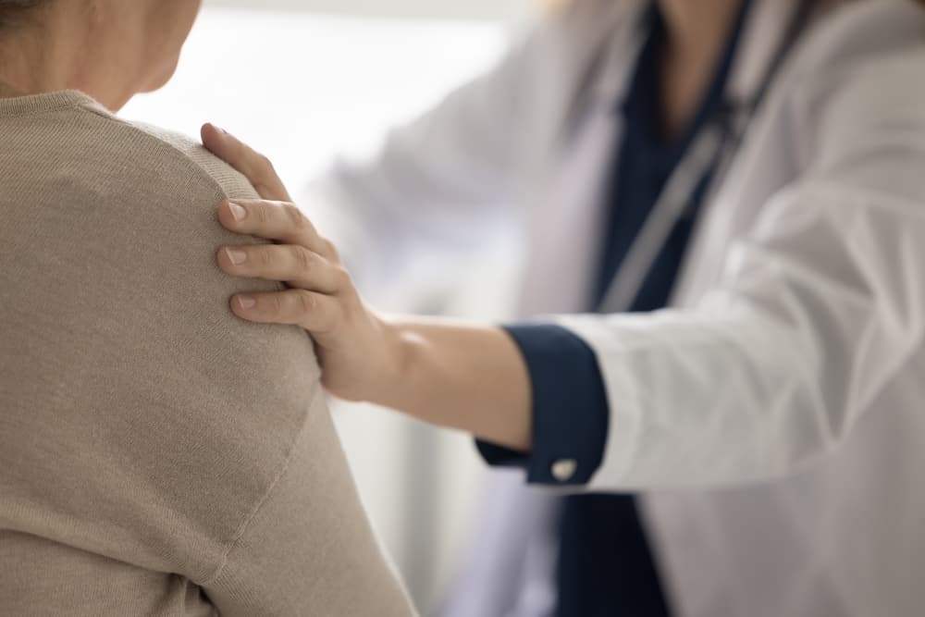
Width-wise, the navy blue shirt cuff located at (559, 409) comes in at 71 millimetres.
